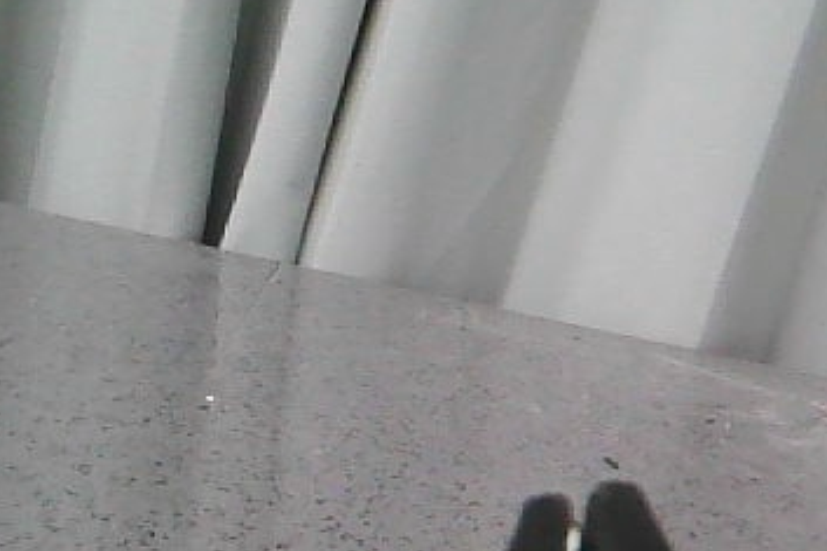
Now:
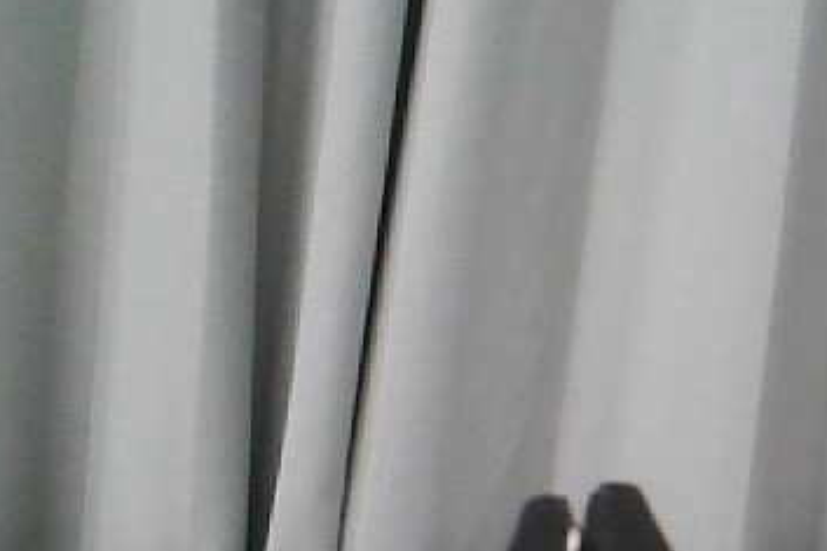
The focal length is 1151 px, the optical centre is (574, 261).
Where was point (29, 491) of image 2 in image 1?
out of view
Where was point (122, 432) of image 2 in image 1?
[88, 81]
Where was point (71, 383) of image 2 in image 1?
[37, 21]
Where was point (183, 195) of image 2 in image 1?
out of view
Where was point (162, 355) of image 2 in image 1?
[140, 4]
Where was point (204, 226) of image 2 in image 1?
out of view
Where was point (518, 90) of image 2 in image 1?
out of view
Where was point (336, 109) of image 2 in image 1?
out of view
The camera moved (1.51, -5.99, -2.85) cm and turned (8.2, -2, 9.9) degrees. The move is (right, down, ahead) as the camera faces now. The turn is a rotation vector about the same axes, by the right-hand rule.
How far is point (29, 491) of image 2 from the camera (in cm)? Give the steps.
In image 1: out of view, so can't triangulate
Depth ≈ 67.6 cm
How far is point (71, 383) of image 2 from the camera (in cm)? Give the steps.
In image 1: (37, 21)
Lens distortion: small
Without the rotation = (37, 21) rotated by (-8.2, 2, -9.9) degrees = (74, 280)
Disparity in y = 280 − 383 = -103 px
Pixels from centre = 280 − 261 = 19 px
Depth = (focal length × move down − pixels from centre × move ahead) / disparity = (1151 × (-5.99) − 19 × (-2.85)) / (-103) = (-6894.49 − (-54.15)) / (-103) = -6840.34 / (-103) = 66.4 cm
